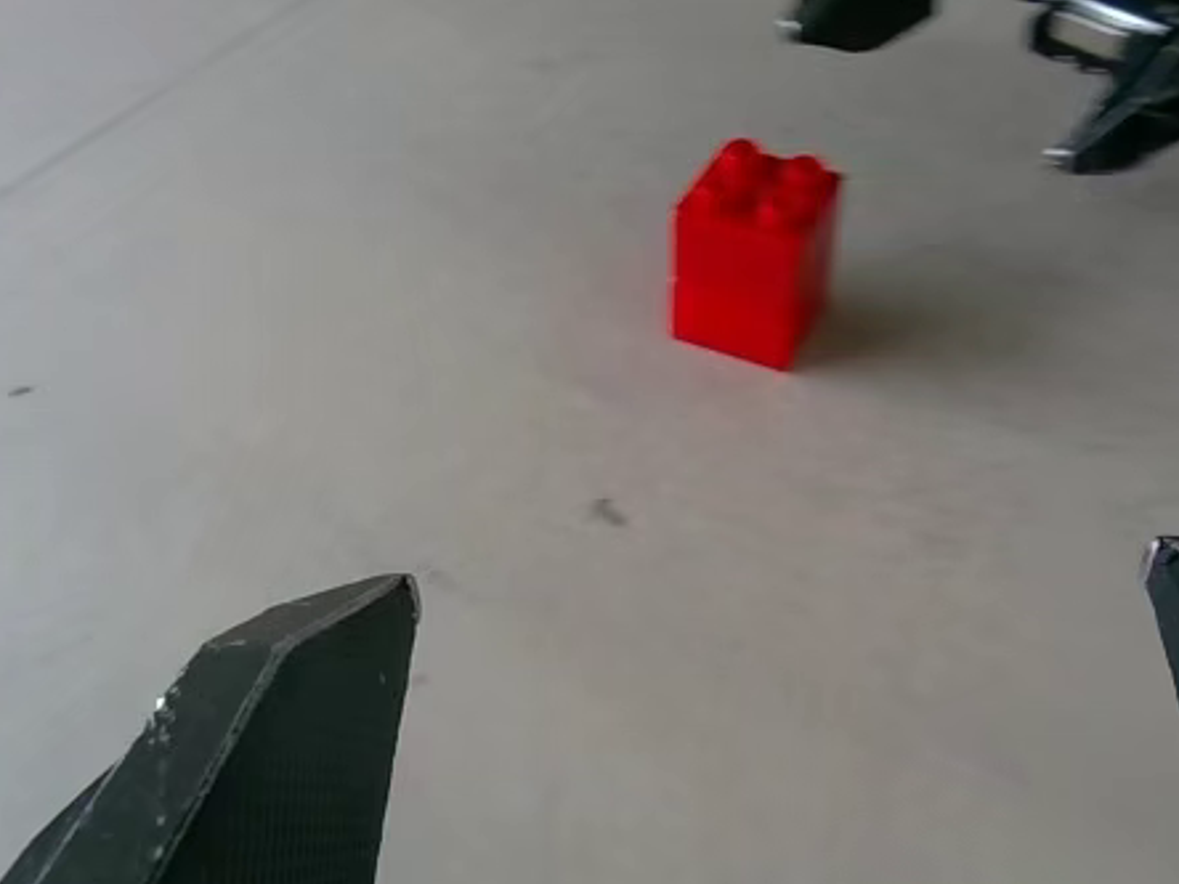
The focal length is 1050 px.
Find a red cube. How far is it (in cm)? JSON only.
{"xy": [755, 253], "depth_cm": 23.4}
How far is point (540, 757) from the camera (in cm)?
18.4
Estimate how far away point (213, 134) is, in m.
0.317
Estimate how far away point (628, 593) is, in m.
0.208
